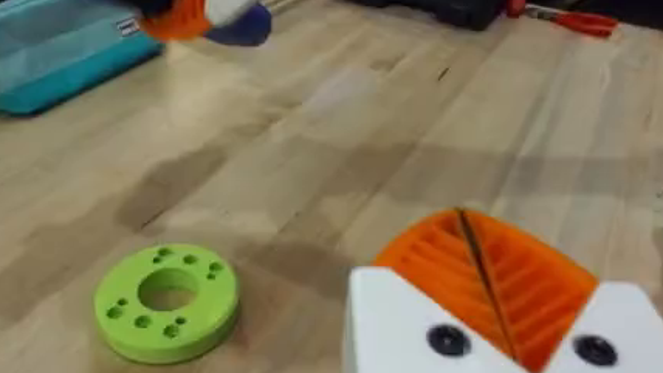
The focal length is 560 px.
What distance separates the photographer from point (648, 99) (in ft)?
2.19

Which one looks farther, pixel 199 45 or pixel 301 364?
pixel 199 45

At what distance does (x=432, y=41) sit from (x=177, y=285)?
0.54 metres

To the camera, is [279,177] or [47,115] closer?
[279,177]

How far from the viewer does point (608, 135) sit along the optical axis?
1.943 ft

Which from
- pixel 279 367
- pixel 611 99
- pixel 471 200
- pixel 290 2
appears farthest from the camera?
pixel 290 2

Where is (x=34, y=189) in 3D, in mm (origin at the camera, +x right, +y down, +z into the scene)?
(-245, 3, 462)

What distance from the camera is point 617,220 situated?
0.47 m

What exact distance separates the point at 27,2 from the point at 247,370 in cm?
44.1

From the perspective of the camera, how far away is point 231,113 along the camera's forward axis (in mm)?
583

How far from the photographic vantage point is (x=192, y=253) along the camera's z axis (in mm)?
383

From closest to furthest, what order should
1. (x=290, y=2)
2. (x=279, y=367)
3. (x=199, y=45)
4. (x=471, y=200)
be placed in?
(x=279, y=367) → (x=471, y=200) → (x=199, y=45) → (x=290, y=2)

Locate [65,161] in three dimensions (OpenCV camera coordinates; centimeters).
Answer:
(-23.5, -2.2, 49.7)

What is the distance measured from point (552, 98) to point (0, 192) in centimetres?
57.0

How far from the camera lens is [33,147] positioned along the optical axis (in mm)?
512

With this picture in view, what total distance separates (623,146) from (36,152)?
566mm

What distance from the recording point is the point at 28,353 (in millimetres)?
333

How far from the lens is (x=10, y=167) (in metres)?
0.49

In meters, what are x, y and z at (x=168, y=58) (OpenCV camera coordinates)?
(-0.198, -0.155, 0.684)

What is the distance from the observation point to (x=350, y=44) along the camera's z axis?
29.59 inches

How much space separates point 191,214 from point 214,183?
0.04 m

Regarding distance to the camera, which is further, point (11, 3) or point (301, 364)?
point (11, 3)

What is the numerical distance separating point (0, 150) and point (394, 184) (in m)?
0.35
